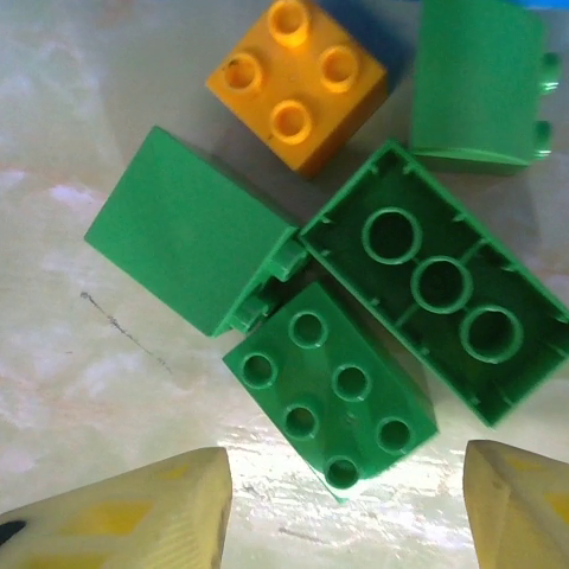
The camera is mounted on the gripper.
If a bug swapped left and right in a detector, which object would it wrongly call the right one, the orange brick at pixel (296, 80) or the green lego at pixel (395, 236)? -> the orange brick
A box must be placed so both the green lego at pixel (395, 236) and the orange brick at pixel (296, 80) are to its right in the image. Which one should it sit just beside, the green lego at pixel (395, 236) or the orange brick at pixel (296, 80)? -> the orange brick
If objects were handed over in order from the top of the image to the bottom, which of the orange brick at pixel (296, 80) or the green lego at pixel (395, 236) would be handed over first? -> the orange brick
